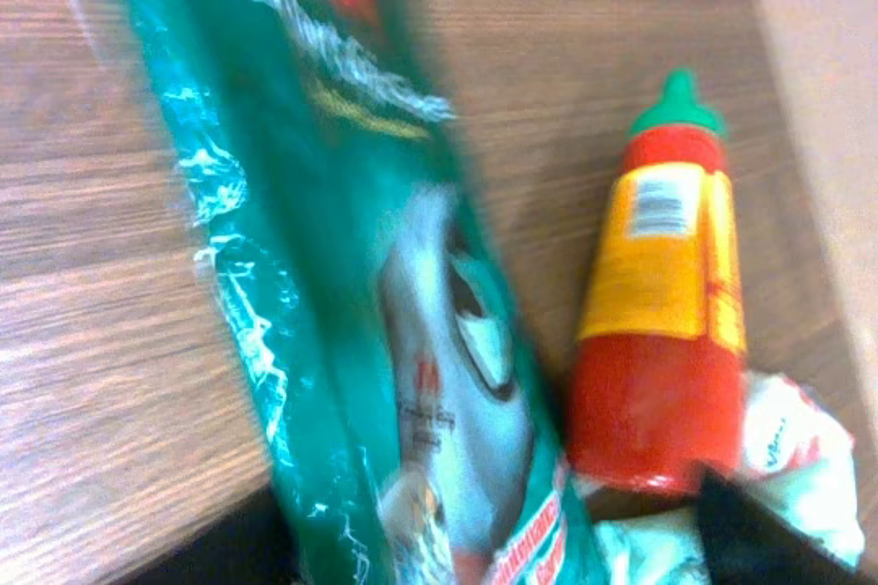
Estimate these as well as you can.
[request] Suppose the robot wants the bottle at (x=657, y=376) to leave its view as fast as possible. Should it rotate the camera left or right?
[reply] left
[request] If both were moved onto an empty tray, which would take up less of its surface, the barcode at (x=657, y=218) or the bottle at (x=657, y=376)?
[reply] the barcode
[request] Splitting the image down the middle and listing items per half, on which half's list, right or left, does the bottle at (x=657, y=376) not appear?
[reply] left
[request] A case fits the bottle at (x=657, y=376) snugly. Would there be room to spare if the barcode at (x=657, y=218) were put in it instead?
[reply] yes
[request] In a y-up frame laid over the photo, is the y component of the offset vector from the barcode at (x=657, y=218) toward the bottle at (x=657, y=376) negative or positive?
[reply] negative
